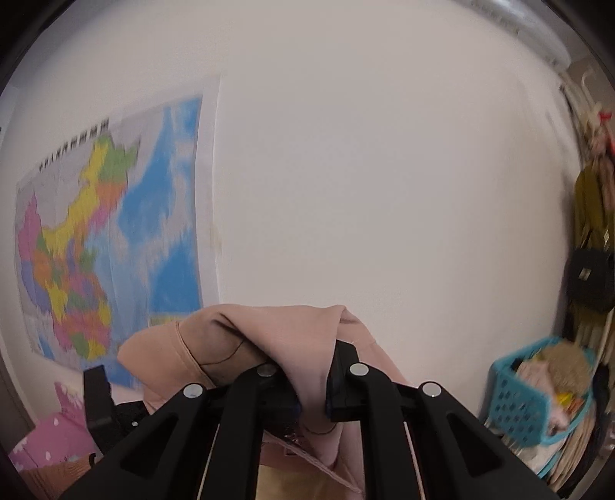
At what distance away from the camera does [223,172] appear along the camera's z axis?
1.155ft

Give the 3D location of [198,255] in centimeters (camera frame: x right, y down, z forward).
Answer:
(-18.5, -1.7, 36.7)

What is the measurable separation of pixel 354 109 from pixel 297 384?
42.9 centimetres

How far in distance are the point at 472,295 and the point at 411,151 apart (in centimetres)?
31.0

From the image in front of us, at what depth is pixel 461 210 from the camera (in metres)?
0.385

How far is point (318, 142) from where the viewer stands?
1.166 feet

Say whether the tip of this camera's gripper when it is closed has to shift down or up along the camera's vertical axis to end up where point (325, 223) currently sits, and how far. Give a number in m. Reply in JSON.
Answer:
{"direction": "up", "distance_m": 0.105}

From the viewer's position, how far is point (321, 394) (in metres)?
0.070

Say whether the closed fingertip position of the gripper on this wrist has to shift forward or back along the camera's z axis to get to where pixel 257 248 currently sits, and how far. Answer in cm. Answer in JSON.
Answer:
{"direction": "forward", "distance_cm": 24.6}

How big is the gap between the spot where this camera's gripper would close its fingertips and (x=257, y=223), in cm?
27.5

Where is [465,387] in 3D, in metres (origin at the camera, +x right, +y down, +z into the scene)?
(0.383, 0.296, 0.428)

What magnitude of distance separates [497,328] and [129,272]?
801mm

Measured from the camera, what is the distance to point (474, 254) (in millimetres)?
396

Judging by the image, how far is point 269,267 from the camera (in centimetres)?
38.0

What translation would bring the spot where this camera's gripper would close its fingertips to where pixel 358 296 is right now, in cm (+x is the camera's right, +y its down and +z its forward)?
(8.3, 1.6, 26.4)

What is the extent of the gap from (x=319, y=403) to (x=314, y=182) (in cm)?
34.6

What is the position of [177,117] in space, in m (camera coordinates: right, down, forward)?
(-0.244, -0.274, 0.327)

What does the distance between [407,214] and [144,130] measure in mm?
528

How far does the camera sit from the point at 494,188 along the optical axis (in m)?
0.383

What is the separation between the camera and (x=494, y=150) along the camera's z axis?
37.3 centimetres

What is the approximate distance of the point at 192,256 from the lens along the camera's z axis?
1.203ft

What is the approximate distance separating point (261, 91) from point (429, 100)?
0.333 metres
